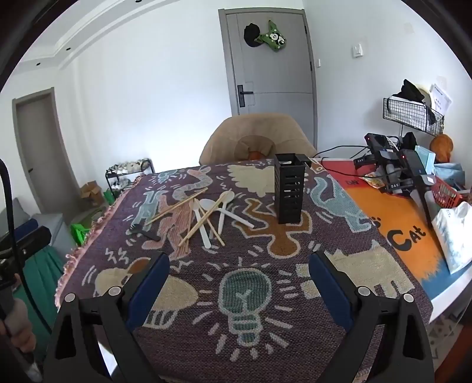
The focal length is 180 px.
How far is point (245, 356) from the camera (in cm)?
15.8
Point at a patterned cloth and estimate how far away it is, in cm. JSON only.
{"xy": [239, 311], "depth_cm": 21.2}
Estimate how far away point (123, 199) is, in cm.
53.7
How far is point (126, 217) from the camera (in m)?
0.440
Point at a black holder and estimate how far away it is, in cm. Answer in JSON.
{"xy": [289, 169], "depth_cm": 29.8}
